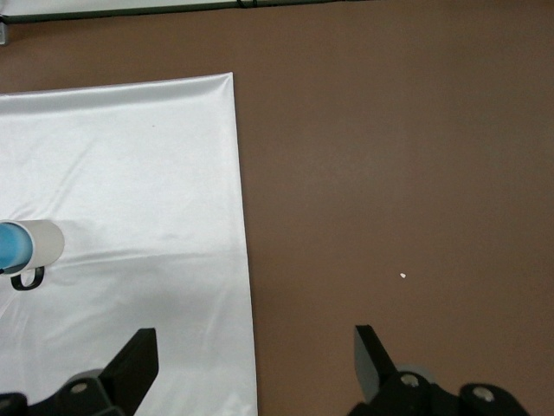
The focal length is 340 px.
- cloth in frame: yep
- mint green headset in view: nope
